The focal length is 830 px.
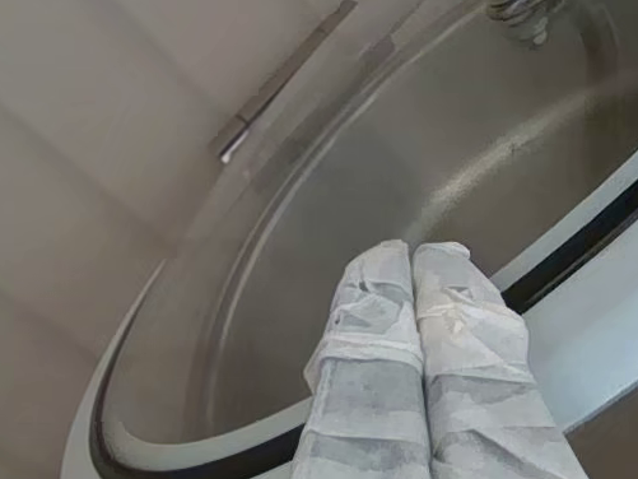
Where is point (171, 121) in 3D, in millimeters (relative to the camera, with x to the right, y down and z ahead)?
(-79, -62, 454)

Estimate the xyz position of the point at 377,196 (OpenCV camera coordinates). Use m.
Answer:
(0.028, -0.020, 0.403)

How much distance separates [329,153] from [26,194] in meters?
0.16

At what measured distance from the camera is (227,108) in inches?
18.34

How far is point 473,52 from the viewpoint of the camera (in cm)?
39.6

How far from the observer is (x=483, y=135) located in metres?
0.40

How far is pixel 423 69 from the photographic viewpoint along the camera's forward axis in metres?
0.40

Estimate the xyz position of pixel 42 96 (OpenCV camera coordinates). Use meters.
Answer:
(-0.136, -0.069, 0.420)

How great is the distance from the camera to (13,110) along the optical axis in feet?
1.36

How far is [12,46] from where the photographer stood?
1.333 ft

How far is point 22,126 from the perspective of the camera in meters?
0.42

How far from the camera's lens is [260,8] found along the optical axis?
17.95 inches

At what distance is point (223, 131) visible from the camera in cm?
47.0
